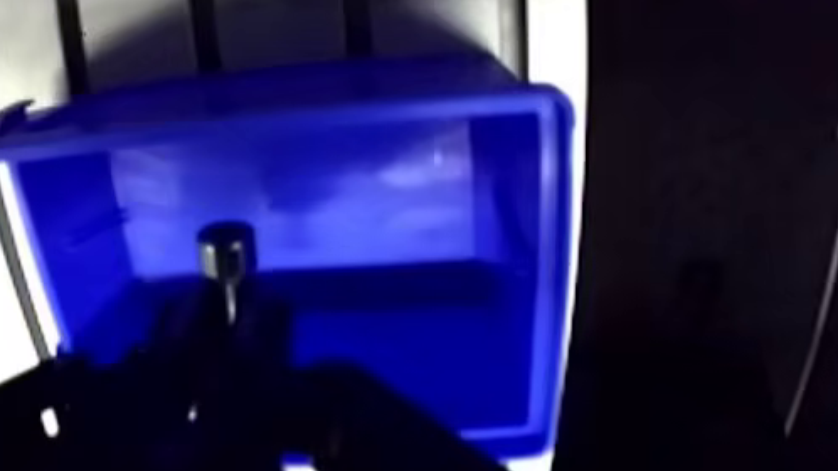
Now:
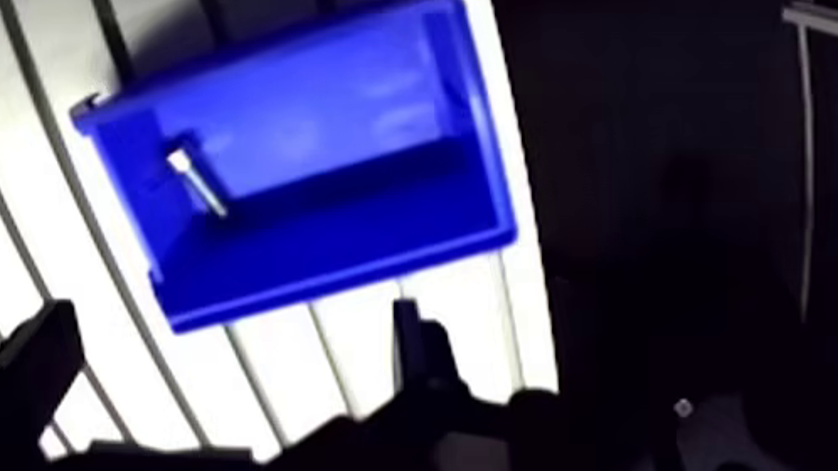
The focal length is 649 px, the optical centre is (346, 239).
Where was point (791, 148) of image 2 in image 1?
[814, 271]
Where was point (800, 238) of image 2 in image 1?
[800, 362]
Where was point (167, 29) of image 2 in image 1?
[140, 32]
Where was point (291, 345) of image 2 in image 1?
hidden
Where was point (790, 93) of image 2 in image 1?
[826, 215]
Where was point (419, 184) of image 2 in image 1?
[432, 316]
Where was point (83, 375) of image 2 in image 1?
out of view
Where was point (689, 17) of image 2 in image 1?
[745, 115]
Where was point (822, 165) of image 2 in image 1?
out of view
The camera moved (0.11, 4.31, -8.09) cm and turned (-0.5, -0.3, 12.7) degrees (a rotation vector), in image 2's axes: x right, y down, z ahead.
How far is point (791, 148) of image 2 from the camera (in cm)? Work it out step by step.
Same point in image 1: (814, 271)
Lens distortion: too large to triangulate
Depth ≈ 127.7 cm
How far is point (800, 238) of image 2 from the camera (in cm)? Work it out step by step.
Same point in image 1: (800, 362)
Lens distortion: too large to triangulate
Depth ≈ 137.9 cm
